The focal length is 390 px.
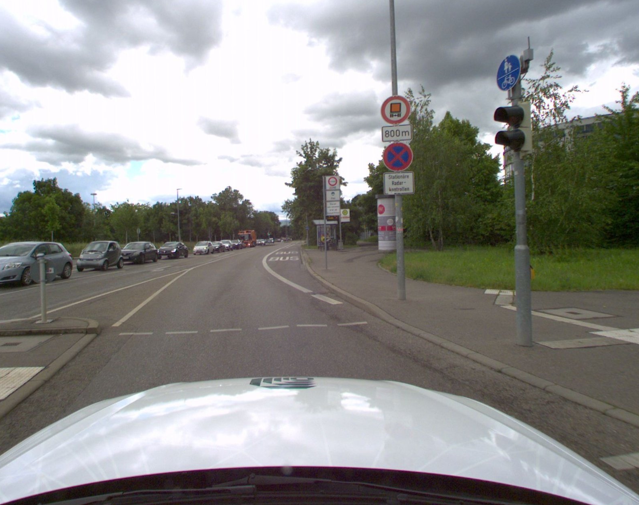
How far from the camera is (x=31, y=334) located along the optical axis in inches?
222

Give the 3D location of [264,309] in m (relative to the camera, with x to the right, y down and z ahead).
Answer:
(-1.22, 1.19, 8.30)

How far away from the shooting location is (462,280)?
1168cm

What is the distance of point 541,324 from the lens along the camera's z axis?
6763mm

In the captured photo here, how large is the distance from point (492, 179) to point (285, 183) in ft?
65.9

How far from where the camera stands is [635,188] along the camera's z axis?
993 inches

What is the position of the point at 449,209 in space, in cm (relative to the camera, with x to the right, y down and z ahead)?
(765, -265, 2465)

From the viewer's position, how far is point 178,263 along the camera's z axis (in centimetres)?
2292

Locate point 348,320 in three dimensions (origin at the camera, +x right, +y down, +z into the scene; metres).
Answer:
(0.45, 1.19, 7.24)

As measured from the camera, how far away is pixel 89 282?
13.5 meters

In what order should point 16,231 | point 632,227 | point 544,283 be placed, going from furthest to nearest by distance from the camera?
point 16,231 > point 632,227 > point 544,283

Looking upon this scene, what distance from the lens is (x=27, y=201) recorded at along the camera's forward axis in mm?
40935

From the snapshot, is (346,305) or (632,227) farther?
(632,227)

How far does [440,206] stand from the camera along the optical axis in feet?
79.9

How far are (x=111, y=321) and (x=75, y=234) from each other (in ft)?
152

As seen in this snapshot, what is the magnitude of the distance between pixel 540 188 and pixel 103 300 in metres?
16.8

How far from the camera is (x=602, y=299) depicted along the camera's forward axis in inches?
356

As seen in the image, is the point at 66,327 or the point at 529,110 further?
the point at 66,327

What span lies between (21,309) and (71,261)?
24.9 feet

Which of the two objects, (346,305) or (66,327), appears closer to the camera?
(66,327)

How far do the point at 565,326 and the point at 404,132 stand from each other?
14.3 ft

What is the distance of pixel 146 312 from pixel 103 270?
43.6 ft

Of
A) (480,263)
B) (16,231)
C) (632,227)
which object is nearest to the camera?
(480,263)
